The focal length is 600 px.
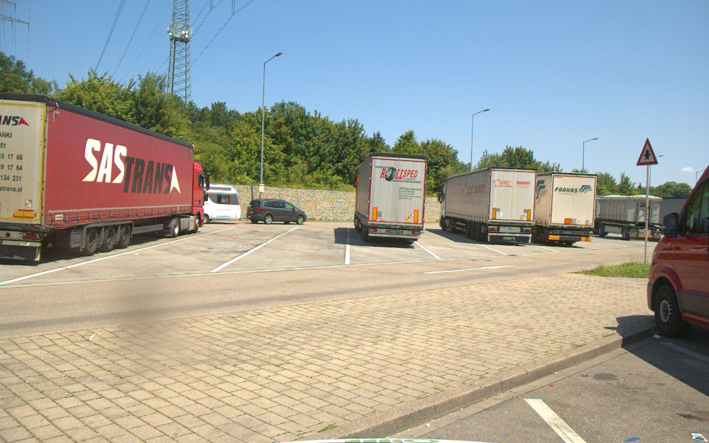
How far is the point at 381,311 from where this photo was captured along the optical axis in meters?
8.63

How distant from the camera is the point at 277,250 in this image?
22.3 metres

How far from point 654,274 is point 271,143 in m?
46.8

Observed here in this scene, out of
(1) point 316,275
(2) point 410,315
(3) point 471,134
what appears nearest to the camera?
(2) point 410,315

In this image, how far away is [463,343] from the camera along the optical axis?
680cm

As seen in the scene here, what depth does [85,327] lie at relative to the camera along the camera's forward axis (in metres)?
7.55

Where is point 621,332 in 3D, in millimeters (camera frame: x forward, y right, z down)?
(7697, 3372, 1413)

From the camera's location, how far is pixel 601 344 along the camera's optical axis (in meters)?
7.03

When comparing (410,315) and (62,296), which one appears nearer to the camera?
(410,315)

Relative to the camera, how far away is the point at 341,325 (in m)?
7.68

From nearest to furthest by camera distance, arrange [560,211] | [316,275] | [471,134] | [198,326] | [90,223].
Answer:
1. [198,326]
2. [316,275]
3. [90,223]
4. [560,211]
5. [471,134]

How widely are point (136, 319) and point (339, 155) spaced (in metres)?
52.3

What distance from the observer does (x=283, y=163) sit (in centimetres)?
5554

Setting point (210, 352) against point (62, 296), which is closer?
point (210, 352)

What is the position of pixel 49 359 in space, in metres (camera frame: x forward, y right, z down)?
(5.54, -2.89, 1.25)

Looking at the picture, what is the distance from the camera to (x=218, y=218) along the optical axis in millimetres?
39364

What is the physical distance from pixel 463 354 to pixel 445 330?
1.12 m

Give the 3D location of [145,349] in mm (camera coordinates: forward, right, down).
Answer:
(6002, -2160, 1261)

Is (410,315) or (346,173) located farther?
(346,173)

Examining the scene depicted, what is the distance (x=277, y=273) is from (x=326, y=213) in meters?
38.4

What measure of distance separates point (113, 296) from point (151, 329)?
4.23 meters

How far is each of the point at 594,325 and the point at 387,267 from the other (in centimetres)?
986

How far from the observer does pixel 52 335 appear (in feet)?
21.0
